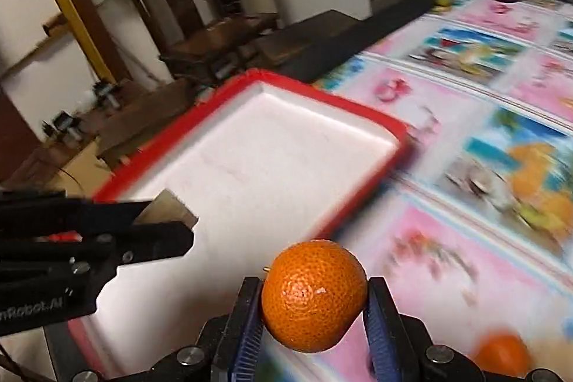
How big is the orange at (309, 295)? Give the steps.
Real size ≈ 3.5 cm
Edges: (278, 340), (344, 248)
Apparent size = √((344 − 278)² + (340 − 248)²) = 113 px
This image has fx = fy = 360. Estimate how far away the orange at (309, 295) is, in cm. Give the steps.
Distance = focal length × real size / apparent size = 360 × 3.5 / 113 = 11.2 cm
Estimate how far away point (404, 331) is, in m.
0.09
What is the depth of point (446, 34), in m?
0.44
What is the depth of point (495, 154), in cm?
27.9
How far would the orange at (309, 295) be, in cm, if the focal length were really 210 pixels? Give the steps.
Distance = focal length × real size / apparent size = 210 × 3.5 / 113 = 6.5 cm
